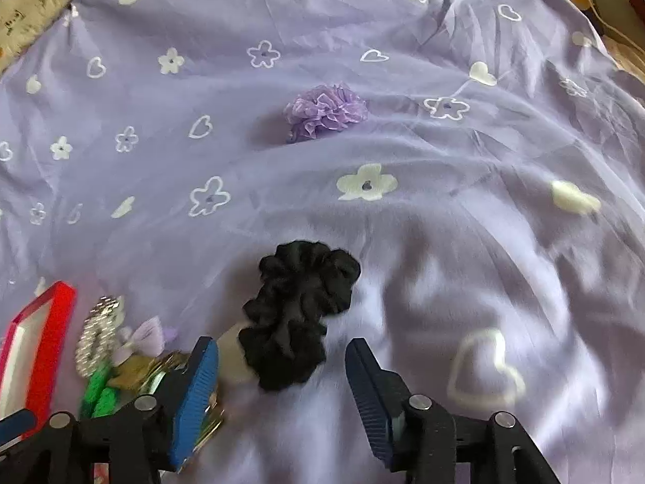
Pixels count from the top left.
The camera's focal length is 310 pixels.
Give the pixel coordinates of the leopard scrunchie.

Not in view

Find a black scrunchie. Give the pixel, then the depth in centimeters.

[297, 311], 15.2 centimetres

